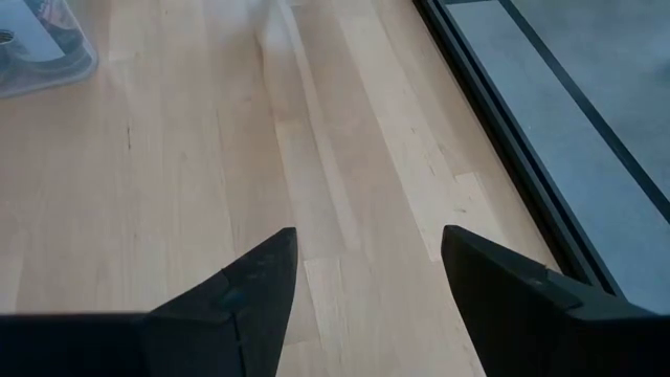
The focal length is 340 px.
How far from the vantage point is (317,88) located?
1.091 ft

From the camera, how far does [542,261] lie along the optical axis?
0.268 m

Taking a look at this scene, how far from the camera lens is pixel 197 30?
1.168 feet

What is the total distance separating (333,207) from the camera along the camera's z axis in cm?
27.5

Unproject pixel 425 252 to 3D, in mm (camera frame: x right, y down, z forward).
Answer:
(70, 49, 264)

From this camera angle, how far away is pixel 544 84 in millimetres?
1597

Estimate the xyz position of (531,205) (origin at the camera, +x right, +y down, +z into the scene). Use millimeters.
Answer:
(165, 14, 286)

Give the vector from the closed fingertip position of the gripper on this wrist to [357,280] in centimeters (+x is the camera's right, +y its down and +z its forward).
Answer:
(0.6, 4.8, 14.1)

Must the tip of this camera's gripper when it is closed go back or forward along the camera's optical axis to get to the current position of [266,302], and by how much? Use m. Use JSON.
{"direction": "back", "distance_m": 0.033}

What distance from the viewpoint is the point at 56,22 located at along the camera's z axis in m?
0.276

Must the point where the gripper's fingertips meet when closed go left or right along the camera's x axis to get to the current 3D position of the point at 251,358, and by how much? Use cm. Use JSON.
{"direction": "left", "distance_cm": 2.7}

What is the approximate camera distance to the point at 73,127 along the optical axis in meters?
0.290

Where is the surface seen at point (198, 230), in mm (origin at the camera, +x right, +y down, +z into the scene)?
(-103, 32, 257)

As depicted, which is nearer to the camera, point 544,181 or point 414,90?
point 544,181

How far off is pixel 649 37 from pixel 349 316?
8.189 feet

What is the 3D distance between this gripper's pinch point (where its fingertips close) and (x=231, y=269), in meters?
0.047

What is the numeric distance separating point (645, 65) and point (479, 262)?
2.347 metres

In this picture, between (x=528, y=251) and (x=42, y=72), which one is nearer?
(x=528, y=251)

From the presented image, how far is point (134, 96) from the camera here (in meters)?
0.310

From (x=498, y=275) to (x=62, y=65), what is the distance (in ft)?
1.242

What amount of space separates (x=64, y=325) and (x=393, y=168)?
0.899ft

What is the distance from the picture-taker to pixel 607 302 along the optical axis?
0.061 m

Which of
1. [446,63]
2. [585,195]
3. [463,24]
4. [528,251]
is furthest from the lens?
[463,24]

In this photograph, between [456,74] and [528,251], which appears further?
[456,74]

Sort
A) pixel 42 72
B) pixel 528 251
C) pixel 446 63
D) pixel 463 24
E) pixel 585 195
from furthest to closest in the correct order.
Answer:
pixel 463 24
pixel 585 195
pixel 446 63
pixel 42 72
pixel 528 251

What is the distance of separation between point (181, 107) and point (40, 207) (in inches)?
5.21

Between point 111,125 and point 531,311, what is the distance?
33.4 centimetres
